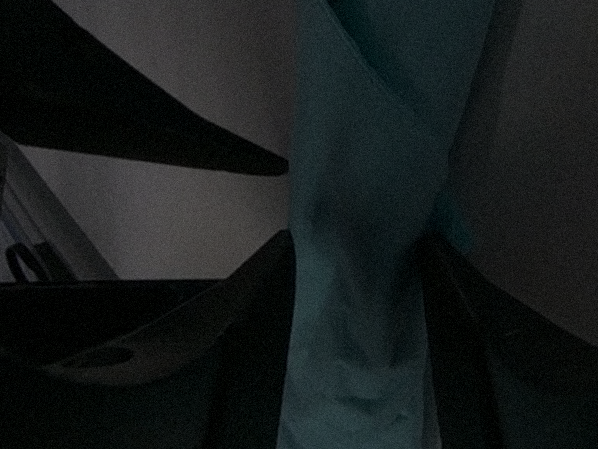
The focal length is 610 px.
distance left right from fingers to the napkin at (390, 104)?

right by 6 millimeters

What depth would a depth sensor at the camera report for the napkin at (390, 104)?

125 millimeters

